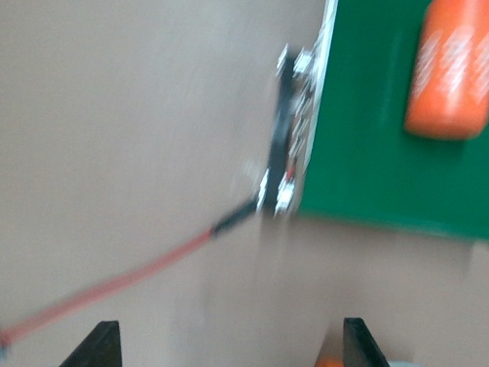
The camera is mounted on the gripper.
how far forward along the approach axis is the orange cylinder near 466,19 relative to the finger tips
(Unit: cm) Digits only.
8.0
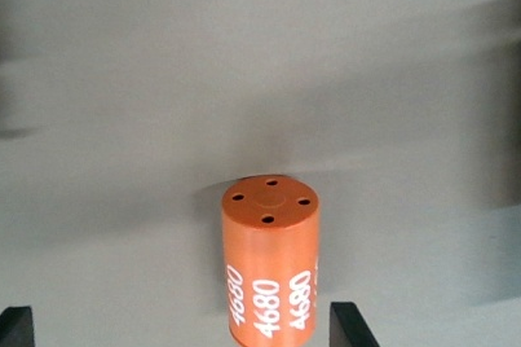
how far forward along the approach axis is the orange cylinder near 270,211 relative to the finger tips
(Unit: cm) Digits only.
6.5
